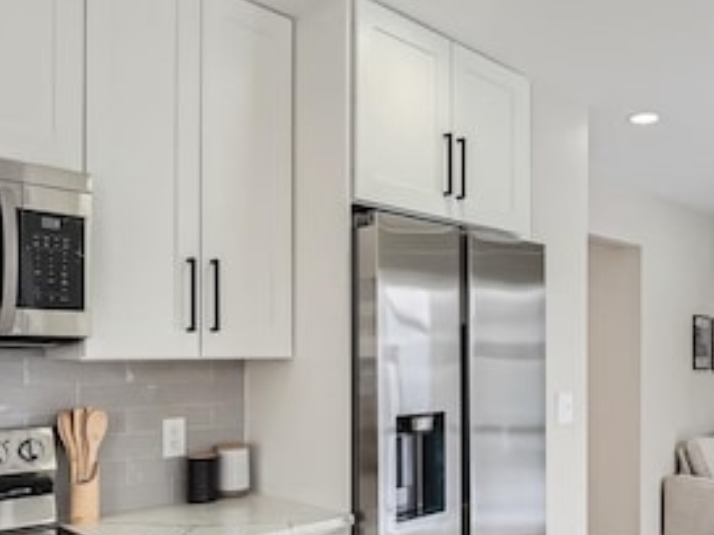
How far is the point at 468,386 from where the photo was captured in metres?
2.51

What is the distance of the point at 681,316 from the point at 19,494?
457cm

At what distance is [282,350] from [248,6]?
42.3 inches

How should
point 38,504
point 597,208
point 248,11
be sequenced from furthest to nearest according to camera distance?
point 597,208 > point 248,11 > point 38,504

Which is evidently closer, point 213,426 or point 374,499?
point 374,499

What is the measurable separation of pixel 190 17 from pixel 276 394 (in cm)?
118

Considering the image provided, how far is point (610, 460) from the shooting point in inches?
196

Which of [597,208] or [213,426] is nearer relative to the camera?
[213,426]

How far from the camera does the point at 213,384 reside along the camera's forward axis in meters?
2.73

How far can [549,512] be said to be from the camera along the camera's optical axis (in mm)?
2979

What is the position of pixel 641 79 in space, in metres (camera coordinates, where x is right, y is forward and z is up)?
(1.15, 3.04, 0.74)

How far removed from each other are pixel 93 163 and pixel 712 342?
4940 millimetres

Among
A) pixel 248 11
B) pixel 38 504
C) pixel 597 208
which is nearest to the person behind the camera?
pixel 38 504

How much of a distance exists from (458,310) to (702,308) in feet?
12.7

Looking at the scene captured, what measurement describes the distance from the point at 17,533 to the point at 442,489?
118cm

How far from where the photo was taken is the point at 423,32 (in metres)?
2.69

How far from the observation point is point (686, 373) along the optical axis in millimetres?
5356

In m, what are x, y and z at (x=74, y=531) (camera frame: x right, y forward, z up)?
(-0.76, 2.21, -0.74)

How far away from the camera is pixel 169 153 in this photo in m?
2.39

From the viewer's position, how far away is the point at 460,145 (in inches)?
109

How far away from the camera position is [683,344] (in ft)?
17.5

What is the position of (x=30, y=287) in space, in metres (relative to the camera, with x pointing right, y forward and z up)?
(-0.77, 2.05, -0.06)

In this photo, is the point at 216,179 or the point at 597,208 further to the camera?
the point at 597,208
